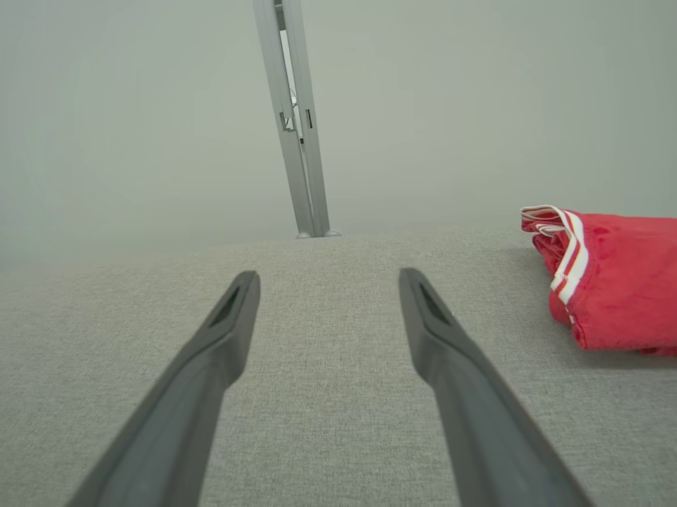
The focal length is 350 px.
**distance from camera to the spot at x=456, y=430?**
7.0 cm

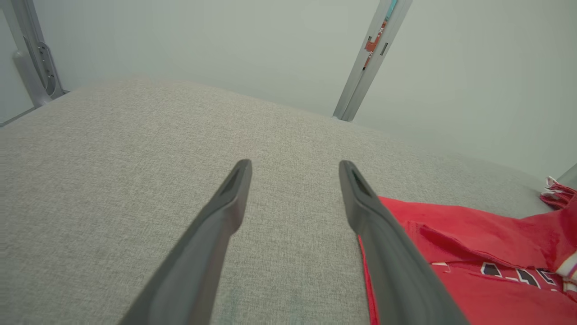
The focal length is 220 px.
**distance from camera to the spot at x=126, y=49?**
67.1 cm

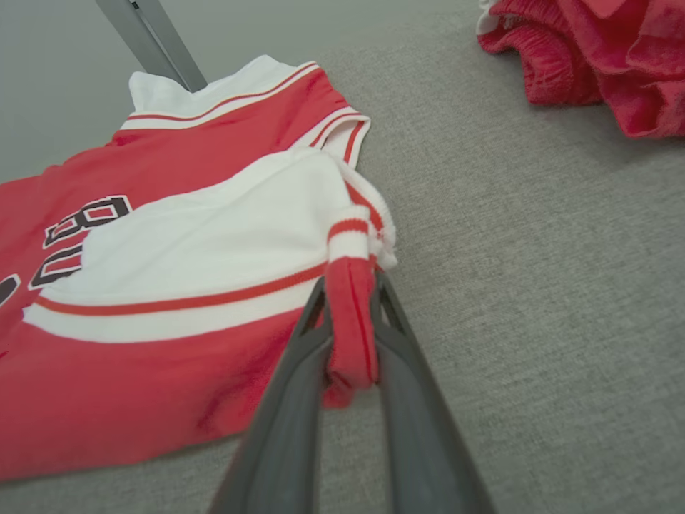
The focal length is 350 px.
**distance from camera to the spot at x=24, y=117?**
55.6 cm

